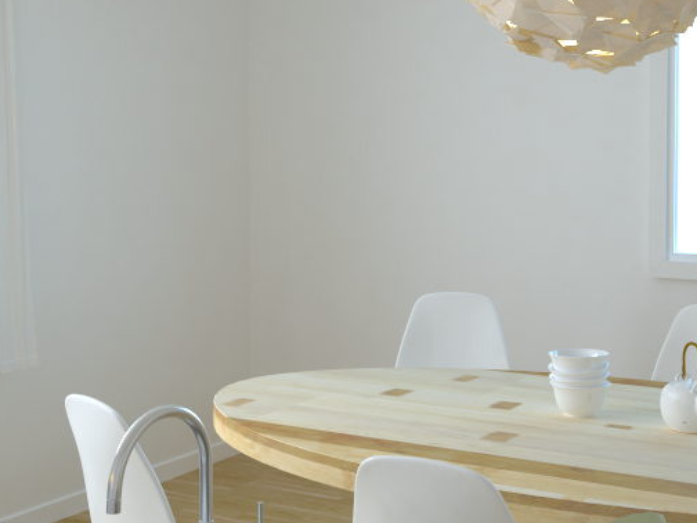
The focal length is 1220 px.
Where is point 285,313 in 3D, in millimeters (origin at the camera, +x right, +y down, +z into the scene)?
(-278, 228, 5504)

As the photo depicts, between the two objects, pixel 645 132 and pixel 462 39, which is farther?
pixel 462 39

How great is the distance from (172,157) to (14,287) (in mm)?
1017

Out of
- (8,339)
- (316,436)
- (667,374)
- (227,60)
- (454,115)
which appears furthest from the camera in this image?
(227,60)

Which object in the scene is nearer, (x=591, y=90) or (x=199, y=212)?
(x=591, y=90)

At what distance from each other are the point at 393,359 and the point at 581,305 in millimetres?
896

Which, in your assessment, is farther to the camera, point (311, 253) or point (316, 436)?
point (311, 253)

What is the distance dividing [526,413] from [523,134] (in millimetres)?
1917

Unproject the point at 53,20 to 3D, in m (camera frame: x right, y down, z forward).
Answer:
(-1.08, -0.88, 4.49)

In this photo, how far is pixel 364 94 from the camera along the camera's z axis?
5181mm

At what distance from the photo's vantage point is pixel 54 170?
455cm

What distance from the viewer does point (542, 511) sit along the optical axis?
2420mm

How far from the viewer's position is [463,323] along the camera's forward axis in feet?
13.5

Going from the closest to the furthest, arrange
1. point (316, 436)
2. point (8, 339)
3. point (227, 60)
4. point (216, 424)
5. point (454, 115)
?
point (316, 436), point (216, 424), point (8, 339), point (454, 115), point (227, 60)

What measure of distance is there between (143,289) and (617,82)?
2051 mm

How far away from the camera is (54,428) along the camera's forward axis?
4634mm

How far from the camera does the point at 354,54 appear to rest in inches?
204

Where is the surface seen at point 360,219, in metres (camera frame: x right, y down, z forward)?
(0.05, -0.18, 5.25)

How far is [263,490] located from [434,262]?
1.15 metres

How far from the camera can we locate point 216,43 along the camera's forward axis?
17.3ft

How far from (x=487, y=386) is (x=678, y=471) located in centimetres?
92

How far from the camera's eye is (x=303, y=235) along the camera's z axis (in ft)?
17.8

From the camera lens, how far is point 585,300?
15.5ft
